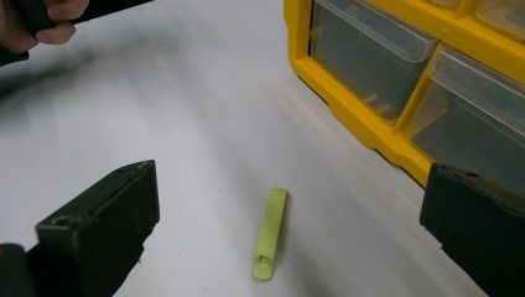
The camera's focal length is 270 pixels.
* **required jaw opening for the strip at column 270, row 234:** 1.4 cm
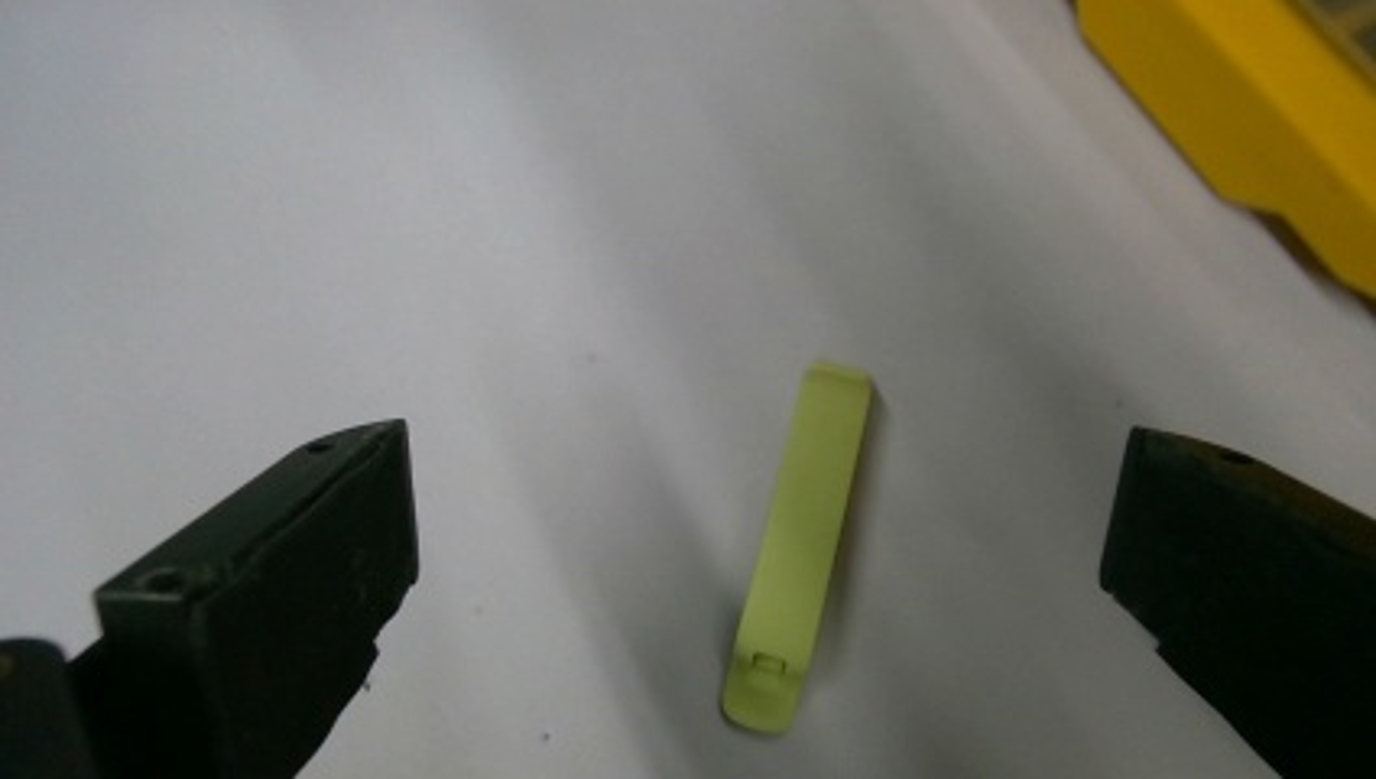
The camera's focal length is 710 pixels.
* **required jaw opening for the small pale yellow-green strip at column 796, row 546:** 1.3 cm
